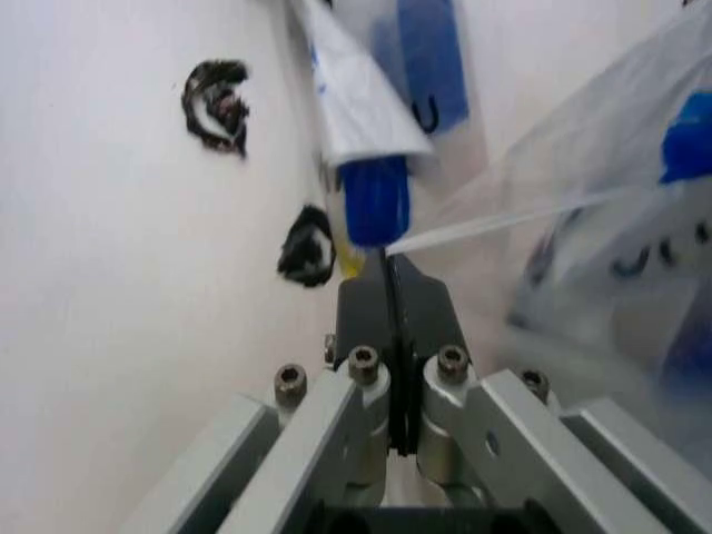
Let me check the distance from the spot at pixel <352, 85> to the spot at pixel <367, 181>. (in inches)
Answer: roughly 2.6 inches
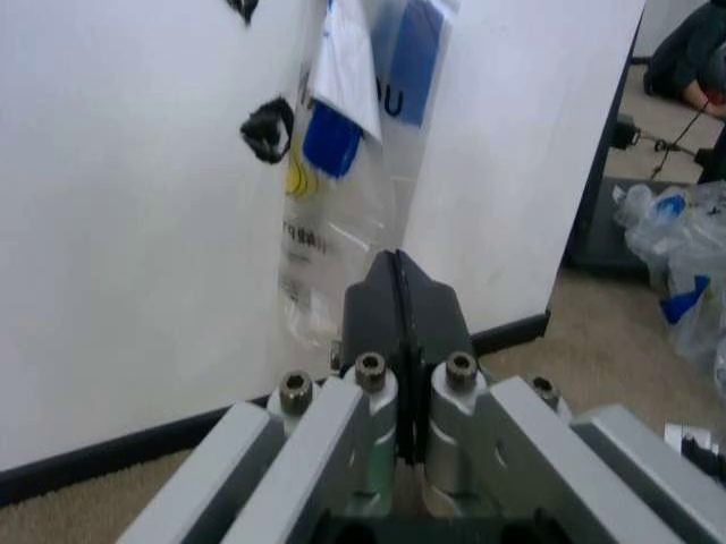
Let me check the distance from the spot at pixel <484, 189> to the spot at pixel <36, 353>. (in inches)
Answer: roughly 26.2 inches
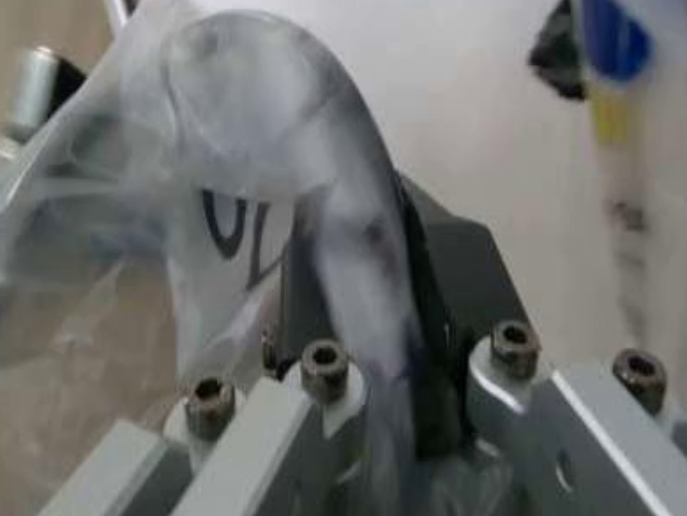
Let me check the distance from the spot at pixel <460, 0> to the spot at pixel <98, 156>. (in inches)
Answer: roughly 16.4 inches
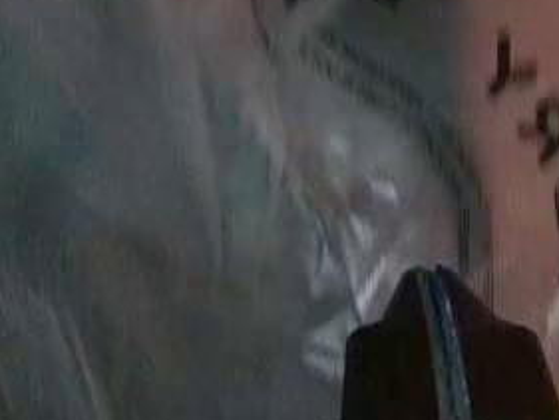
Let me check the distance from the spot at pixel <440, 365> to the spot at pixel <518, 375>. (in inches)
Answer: roughly 0.5 inches
